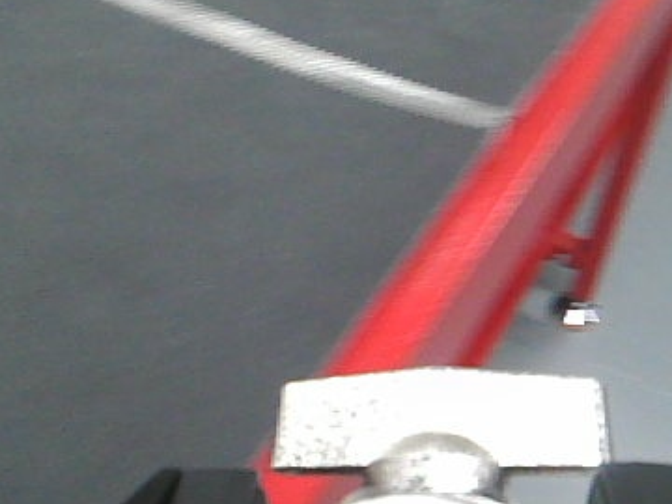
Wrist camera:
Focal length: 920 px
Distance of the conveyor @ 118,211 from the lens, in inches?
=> 20.2 inches.
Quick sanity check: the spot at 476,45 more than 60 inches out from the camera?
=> No.
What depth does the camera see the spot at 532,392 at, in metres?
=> 0.126 metres.
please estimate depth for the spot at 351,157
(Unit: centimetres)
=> 55.4 centimetres.
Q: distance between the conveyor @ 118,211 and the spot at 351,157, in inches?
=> 5.4 inches.
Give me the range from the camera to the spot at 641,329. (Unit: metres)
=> 1.800 metres.
